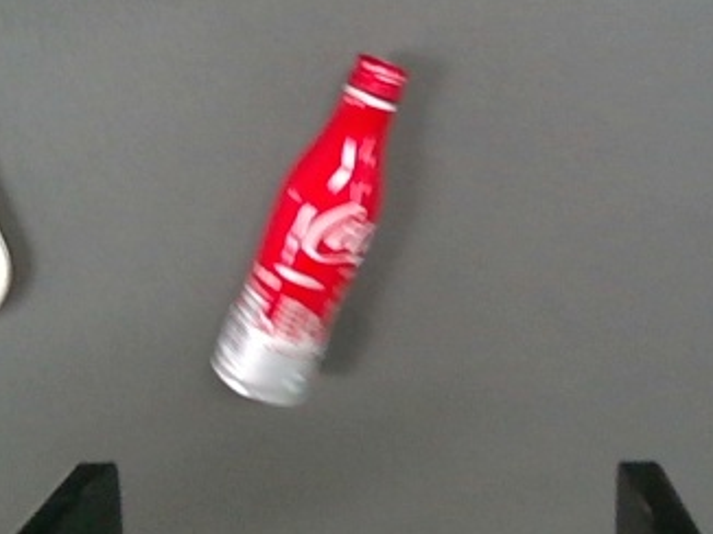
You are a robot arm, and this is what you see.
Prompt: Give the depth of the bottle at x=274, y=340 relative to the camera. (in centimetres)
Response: 43.7 cm or so.

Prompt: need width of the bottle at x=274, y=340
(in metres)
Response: 0.051 m or so.

